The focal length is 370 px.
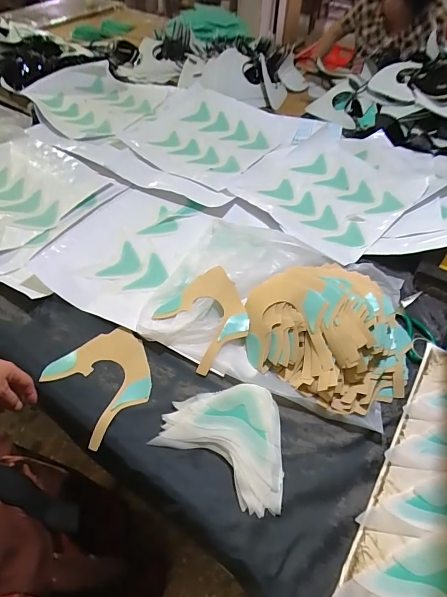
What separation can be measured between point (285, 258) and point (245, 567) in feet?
1.82

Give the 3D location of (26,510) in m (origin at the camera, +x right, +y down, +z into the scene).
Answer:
(-0.213, 0.229, 0.396)

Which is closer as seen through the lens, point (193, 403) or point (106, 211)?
point (193, 403)

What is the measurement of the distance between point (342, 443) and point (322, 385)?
0.09 metres

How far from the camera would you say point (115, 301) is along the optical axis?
2.449 feet

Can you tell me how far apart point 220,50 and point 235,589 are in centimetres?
178.5

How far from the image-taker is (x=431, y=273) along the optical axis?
2.466ft

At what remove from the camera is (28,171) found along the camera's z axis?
102.0 cm

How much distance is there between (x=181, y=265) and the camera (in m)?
0.83

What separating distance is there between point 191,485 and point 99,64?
1.53 meters

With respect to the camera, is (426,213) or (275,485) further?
(426,213)

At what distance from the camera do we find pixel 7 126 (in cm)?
114.3

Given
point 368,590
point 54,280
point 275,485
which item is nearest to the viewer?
point 368,590

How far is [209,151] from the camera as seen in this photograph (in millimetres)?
1124

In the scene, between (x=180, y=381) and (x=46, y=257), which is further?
(x=46, y=257)

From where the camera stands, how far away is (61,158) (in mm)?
1046

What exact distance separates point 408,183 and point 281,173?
0.34 m

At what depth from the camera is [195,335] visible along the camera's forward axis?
680 mm

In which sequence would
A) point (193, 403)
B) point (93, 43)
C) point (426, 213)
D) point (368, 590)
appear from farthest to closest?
1. point (93, 43)
2. point (426, 213)
3. point (193, 403)
4. point (368, 590)

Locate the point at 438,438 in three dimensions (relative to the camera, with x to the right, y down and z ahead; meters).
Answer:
(0.278, 0.180, 0.473)

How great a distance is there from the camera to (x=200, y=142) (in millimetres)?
1245

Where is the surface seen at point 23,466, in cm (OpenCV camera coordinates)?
(-22.6, 19.1, 41.6)

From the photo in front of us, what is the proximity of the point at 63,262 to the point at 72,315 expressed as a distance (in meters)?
0.13
